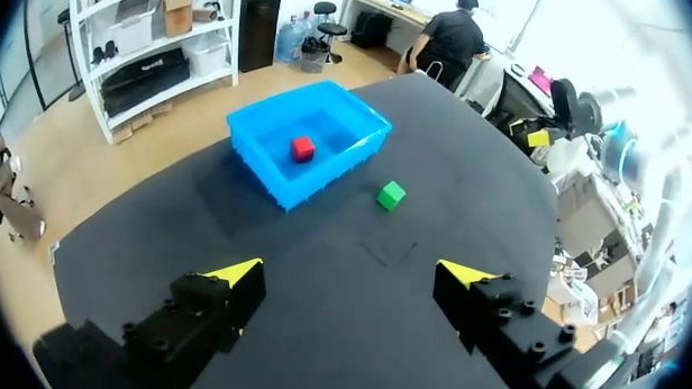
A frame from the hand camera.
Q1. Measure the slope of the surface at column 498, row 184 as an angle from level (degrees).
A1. 0

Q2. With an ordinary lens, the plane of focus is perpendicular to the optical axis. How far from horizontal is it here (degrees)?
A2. 37

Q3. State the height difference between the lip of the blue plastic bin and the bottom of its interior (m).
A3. 0.069

